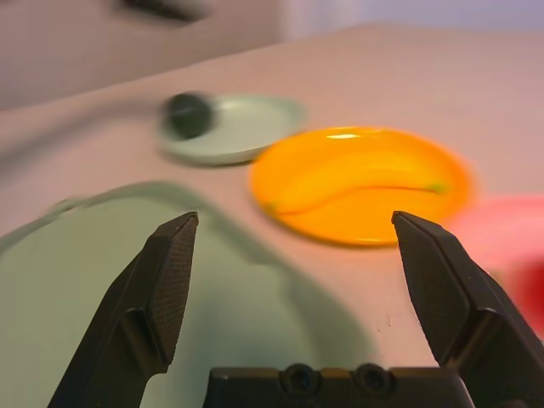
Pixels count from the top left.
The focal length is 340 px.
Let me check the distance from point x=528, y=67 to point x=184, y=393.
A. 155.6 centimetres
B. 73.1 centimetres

B. 73.1 centimetres

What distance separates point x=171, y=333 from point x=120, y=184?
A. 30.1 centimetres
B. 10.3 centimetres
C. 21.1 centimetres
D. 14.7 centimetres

A. 30.1 centimetres

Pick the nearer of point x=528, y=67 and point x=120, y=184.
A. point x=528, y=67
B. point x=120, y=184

B. point x=120, y=184

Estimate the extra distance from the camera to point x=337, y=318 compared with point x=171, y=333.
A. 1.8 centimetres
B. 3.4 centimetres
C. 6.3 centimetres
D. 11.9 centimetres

D. 11.9 centimetres

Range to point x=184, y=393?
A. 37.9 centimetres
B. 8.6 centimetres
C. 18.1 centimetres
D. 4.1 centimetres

C. 18.1 centimetres

